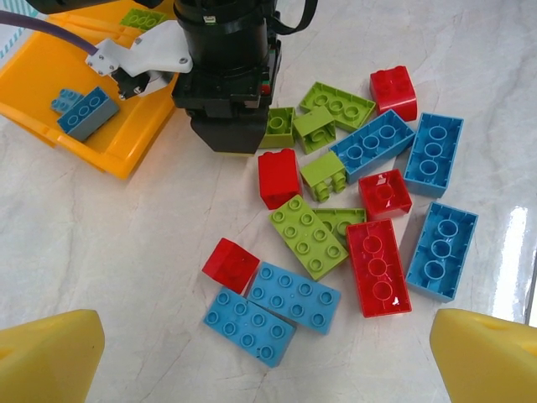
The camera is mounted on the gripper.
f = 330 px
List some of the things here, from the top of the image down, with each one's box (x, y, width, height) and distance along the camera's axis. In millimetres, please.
- orange plastic bin: [0, 13, 175, 166], 373 mm
- red toy brick: [370, 65, 47, 57], 289 mm
- green toy brick: [300, 82, 76, 50], 306 mm
- blue toy brick: [58, 87, 61, 55], 369 mm
- blue toy brick: [50, 88, 34, 27], 392 mm
- green toy brick: [294, 107, 42, 47], 279 mm
- blue toy brick: [330, 110, 85, 73], 280 mm
- blue toy brick: [404, 113, 59, 85], 250 mm
- red toy brick: [258, 149, 44, 61], 268 mm
- green toy brick: [300, 151, 46, 51], 259 mm
- red toy brick: [358, 170, 54, 51], 252 mm
- green toy brick: [270, 196, 78, 84], 245 mm
- blue toy brick: [406, 202, 71, 100], 228 mm
- green toy brick: [313, 208, 54, 38], 267 mm
- red toy brick: [347, 220, 64, 97], 225 mm
- red toy brick: [202, 238, 57, 56], 251 mm
- blue toy brick: [248, 263, 93, 71], 240 mm
- blue toy brick: [204, 287, 91, 80], 240 mm

